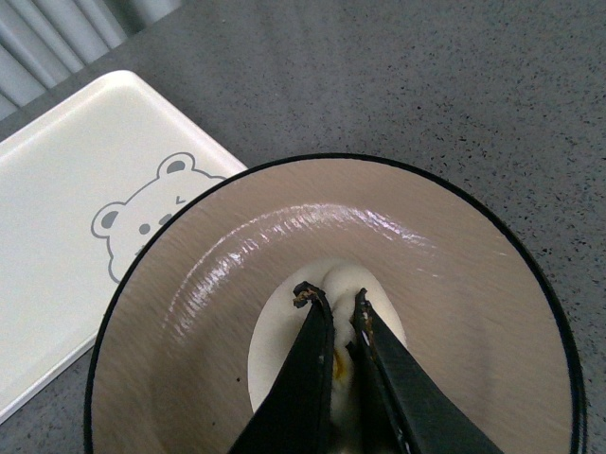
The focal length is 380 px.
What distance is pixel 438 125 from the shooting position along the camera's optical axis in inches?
11.04

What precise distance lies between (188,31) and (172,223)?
32.1 cm

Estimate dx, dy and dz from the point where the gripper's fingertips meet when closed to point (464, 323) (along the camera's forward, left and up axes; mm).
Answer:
(72, -66, -21)

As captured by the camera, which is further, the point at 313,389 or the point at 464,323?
the point at 464,323

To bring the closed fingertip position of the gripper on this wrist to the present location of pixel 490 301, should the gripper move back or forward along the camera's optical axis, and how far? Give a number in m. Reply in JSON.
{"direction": "forward", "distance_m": 0.067}

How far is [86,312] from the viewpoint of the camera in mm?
261

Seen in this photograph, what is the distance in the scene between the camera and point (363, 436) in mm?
80

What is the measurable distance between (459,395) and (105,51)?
514mm

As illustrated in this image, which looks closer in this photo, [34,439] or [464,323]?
[464,323]

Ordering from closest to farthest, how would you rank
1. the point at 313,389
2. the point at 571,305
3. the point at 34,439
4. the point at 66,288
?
1. the point at 313,389
2. the point at 571,305
3. the point at 34,439
4. the point at 66,288

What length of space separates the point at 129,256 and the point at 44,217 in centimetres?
11.5

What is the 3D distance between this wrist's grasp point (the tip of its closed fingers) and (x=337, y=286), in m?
0.008

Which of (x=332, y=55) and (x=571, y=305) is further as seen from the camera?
(x=332, y=55)

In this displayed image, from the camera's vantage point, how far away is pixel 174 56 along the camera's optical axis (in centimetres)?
41.4

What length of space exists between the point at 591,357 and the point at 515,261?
66 millimetres

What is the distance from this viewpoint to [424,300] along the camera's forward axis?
18.9cm

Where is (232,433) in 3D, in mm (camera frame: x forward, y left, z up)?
(179, 33, -96)

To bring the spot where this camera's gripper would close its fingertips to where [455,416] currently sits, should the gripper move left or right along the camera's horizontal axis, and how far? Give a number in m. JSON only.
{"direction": "right", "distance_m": 0.016}

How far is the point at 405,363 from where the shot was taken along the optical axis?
0.073 m

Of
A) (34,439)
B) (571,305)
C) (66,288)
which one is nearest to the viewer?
(571,305)

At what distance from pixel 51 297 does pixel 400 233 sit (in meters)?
0.255

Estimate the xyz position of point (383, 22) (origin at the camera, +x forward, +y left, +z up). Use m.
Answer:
(0.364, -0.079, 0.204)

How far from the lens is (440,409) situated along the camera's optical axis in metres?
0.063

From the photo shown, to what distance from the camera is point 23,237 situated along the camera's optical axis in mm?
321

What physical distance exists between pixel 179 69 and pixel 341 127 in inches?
8.18

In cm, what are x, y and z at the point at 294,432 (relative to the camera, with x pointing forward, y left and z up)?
(5.8, 0.1, -3.1)

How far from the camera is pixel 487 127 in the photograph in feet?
0.887
